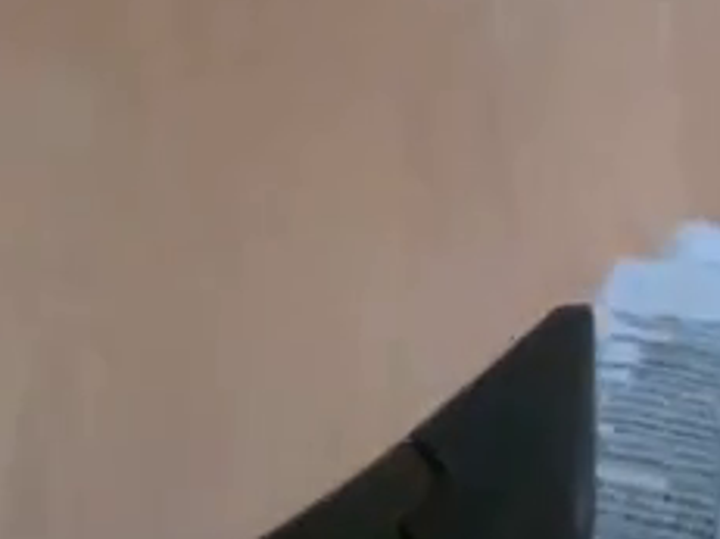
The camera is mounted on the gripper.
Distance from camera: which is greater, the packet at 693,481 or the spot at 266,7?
spot at 266,7
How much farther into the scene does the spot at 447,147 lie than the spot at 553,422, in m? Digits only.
0.082
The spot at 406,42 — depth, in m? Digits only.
0.168
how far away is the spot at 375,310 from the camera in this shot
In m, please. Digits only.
0.149
